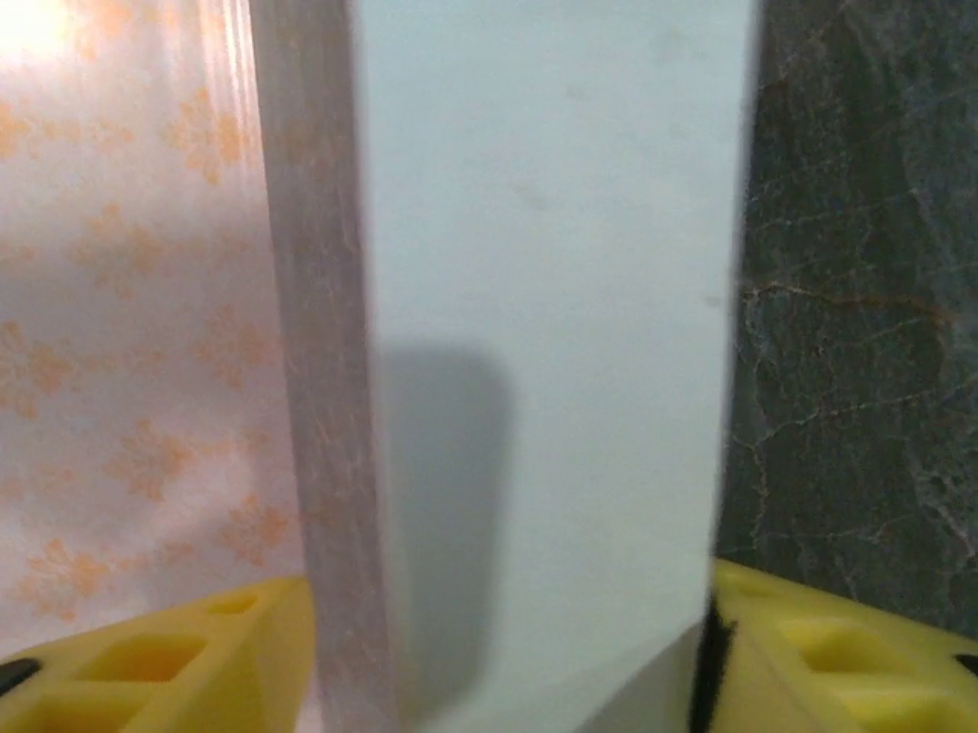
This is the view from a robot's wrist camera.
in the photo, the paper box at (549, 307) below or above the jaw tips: above
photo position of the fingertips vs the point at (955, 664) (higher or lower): higher
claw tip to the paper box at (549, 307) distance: 5.1 cm
